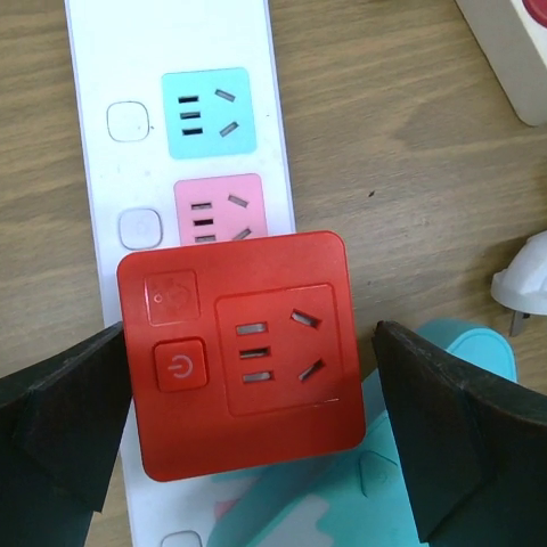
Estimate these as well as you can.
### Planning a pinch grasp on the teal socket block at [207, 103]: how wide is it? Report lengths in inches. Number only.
1.3

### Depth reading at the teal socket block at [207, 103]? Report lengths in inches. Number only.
6.8

